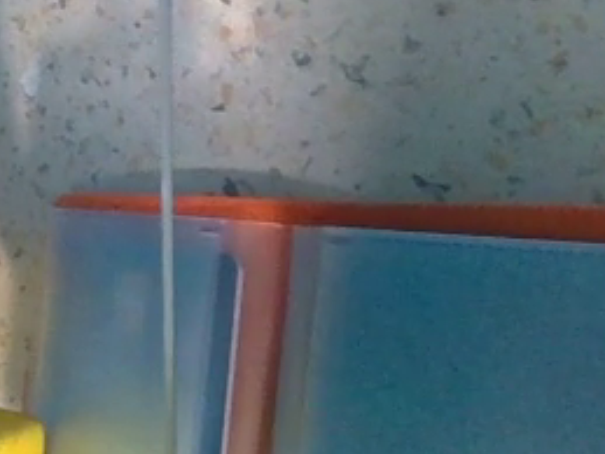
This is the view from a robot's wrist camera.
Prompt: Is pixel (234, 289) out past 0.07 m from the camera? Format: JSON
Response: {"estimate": true}

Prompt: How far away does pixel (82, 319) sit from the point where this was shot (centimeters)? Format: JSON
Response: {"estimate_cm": 17.9}

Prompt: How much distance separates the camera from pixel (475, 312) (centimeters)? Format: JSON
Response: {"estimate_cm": 12.4}

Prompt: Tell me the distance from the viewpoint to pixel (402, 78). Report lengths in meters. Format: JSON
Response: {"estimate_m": 0.144}

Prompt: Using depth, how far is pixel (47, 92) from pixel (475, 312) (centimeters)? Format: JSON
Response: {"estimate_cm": 12.1}

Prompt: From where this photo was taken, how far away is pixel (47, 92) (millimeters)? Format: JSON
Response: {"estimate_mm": 204}

